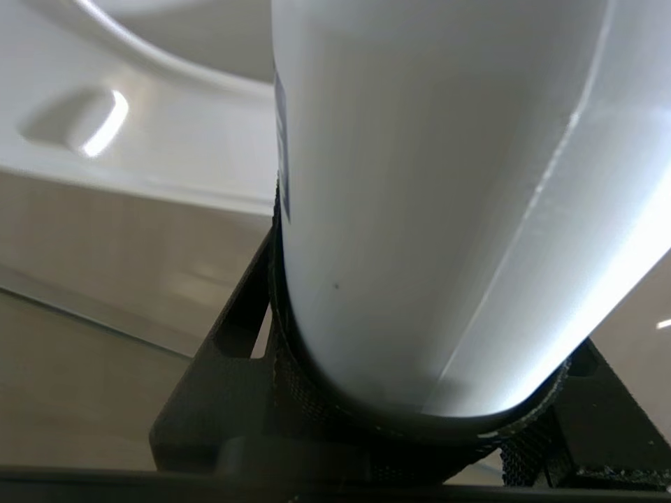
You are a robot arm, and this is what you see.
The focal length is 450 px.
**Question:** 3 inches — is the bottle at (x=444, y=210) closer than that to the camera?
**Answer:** yes

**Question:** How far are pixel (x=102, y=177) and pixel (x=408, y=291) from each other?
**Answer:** 10 inches

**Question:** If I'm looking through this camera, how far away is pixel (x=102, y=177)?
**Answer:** 10 inches

